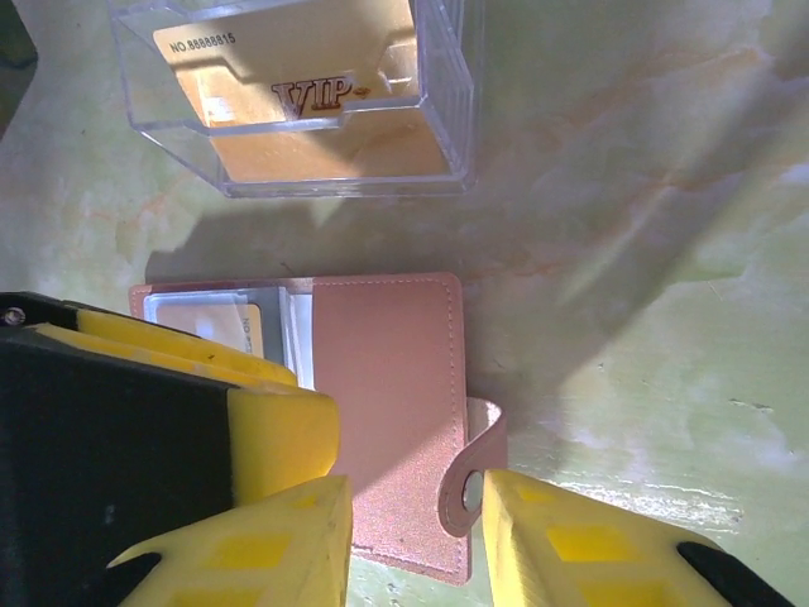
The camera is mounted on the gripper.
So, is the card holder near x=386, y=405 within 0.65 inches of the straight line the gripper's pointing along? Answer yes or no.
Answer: no
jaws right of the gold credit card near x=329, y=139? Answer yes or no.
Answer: yes
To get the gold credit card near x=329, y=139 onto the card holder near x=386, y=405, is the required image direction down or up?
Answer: down
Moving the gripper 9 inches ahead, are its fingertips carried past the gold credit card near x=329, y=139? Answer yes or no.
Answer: yes
